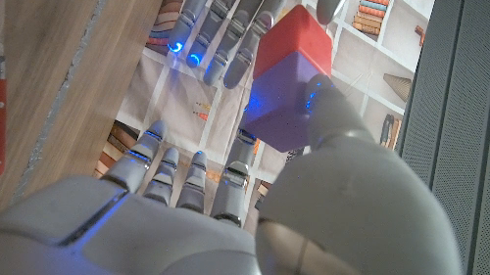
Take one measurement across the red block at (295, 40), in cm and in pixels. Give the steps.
Real size: about 4.8 cm
Edge pixels: (259, 42), (330, 39)
Size in pixels = sqrt((330 - 259)^2 + (42 - 39)^2) = 71 px
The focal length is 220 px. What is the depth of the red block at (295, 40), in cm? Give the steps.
Distance from the camera = focal length * real size / size in pixels = 220 * 4.8 / 71 = 14.9 cm
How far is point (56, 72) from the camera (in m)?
0.243
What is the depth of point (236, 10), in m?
0.198
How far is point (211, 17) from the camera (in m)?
0.196
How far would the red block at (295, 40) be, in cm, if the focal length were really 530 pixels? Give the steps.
Distance from the camera = focal length * real size / size in pixels = 530 * 4.8 / 71 = 35.8 cm
